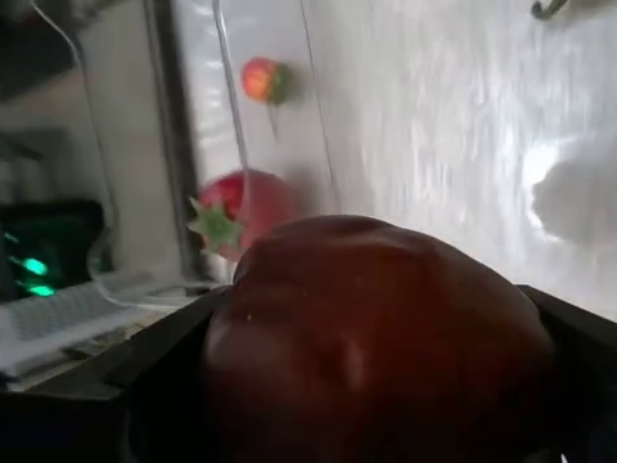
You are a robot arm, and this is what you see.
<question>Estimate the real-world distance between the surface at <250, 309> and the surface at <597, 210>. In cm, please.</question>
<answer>Approximately 18.8 cm</answer>
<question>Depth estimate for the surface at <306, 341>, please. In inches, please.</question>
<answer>Approximately 2.5 in</answer>
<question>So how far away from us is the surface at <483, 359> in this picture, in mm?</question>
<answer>Approximately 63 mm</answer>
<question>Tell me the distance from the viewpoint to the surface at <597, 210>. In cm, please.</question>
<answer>Approximately 18.7 cm</answer>
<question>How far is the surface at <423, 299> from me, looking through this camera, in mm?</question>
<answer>Approximately 66 mm</answer>
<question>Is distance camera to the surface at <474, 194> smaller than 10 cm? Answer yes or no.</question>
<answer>No</answer>
